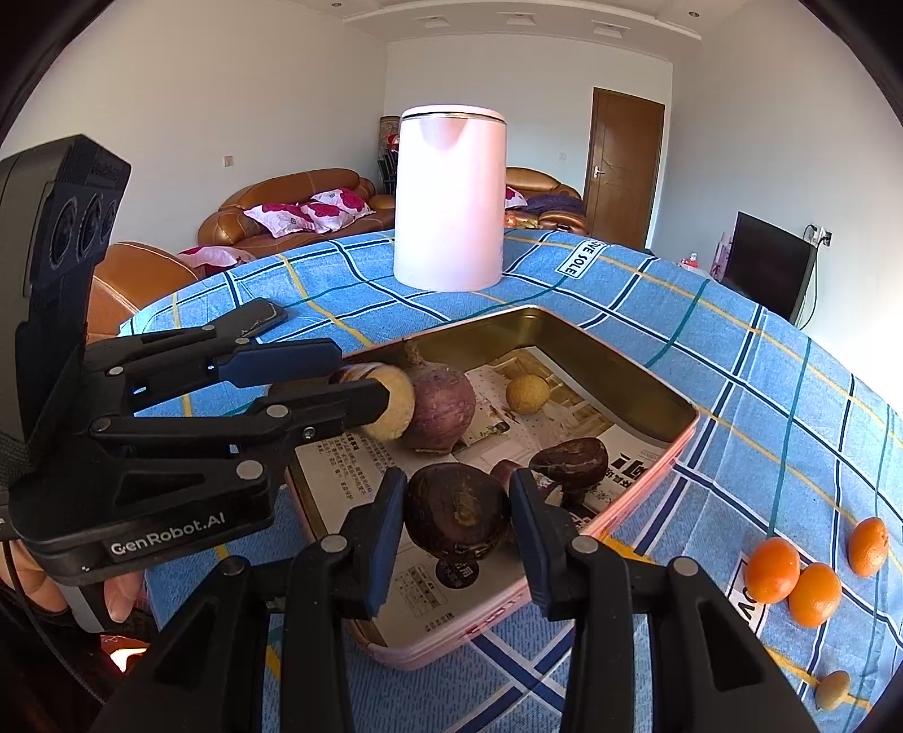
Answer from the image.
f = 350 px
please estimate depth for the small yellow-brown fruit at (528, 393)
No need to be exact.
8 in.
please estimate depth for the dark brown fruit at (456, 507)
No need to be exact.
4 in.
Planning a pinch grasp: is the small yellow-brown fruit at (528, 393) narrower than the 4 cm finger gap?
Yes.
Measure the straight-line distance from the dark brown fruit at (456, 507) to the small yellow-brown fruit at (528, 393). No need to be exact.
5 in.
